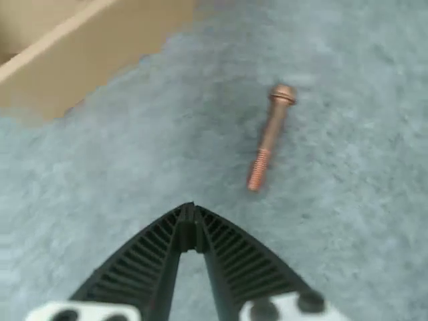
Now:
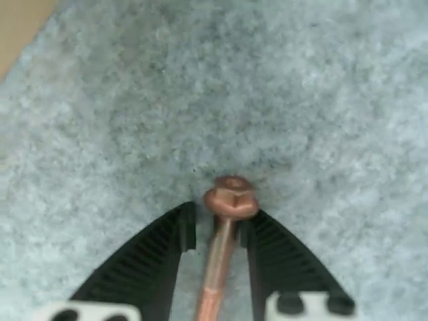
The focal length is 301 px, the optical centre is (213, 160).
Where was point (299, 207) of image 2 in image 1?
[314, 114]
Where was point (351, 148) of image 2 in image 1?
[342, 84]
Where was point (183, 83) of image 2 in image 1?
[259, 43]
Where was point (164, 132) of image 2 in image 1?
[246, 65]
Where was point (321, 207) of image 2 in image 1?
[326, 116]
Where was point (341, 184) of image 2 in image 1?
[337, 104]
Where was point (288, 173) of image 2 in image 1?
[308, 94]
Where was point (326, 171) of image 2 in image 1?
[329, 95]
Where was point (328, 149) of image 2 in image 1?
[330, 83]
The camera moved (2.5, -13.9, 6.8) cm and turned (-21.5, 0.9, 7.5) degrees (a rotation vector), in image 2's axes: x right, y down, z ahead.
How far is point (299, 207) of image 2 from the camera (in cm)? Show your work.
Match in image 1: (314, 114)
Lens distortion: small
Without the rotation = (314, 114) rotated by (21.5, -0.9, -7.5) degrees = (308, -30)
Disparity in y = -30 − 207 = -237 px
Pixels from centre = -30 − 160 = -190 px
Depth = (focal length × move down − pixels from centre × move ahead) ÷ disparity = (301 × (-13.9) − (-190) × 6.8) ÷ (-237) = (-4183.9 − (-1292)) ÷ (-237) = -2891.9 ÷ (-237) = 12.2 cm
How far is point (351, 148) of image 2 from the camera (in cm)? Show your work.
Match in image 1: (342, 84)
Lens distortion: small
Without the rotation = (342, 84) rotated by (21.5, -0.9, -7.5) degrees = (341, -76)
Disparity in y = -76 − 148 = -224 px
Pixels from centre = -76 − 160 = -236 px
Depth = (focal length × move down − pixels from centre × move ahead) ÷ disparity = (301 × (-13.9) − (-236) × 6.8) ÷ (-224) = (-4183.9 − (-1604.8)) ÷ (-224) = -2579.1 ÷ (-224) = 11.5 cm
